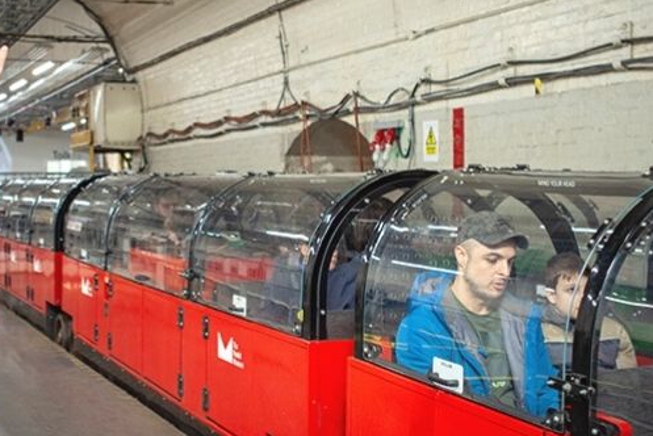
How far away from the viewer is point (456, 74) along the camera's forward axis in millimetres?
7284

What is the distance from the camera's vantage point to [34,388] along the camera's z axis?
654cm

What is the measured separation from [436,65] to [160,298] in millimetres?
3187

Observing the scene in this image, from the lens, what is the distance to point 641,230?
112 inches

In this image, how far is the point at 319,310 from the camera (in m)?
4.23

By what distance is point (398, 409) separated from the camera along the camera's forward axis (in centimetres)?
357

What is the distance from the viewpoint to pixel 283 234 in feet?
15.9

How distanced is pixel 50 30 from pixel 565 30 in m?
10.9

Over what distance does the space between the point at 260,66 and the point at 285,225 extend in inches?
235

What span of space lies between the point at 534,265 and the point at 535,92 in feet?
11.2

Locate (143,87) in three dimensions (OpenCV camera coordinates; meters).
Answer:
(-3.00, -2.15, 14.14)

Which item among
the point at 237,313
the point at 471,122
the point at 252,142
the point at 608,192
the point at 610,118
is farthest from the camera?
the point at 252,142

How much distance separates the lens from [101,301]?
7.22m

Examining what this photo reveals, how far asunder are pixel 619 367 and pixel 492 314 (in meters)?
0.63

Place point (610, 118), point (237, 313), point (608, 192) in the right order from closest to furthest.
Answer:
1. point (608, 192)
2. point (237, 313)
3. point (610, 118)

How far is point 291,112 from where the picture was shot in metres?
9.81

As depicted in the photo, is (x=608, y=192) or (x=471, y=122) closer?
(x=608, y=192)

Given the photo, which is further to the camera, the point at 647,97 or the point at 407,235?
the point at 647,97

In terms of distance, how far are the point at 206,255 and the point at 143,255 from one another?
124 centimetres

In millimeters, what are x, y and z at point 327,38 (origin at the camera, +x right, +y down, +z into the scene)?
(11, -1857, 9017)

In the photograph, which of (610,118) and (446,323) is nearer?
(446,323)

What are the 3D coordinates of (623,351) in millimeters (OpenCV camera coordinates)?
(922, 413, 2831)

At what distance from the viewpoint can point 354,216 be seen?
14.5 feet
